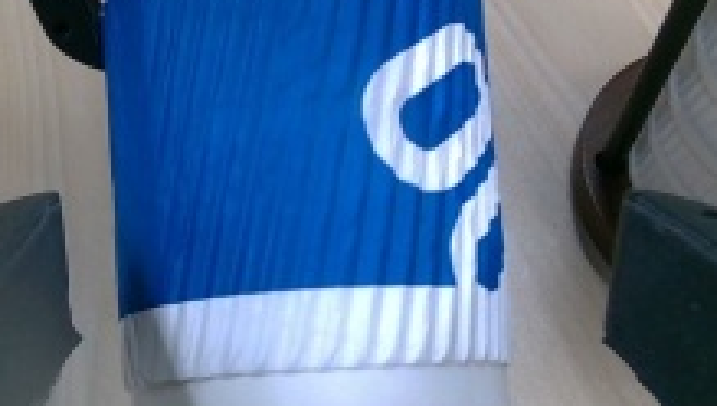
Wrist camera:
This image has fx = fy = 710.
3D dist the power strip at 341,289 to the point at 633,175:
no power strip in this image
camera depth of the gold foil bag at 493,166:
not visible
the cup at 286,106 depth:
7.5 centimeters
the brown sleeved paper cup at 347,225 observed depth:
not found
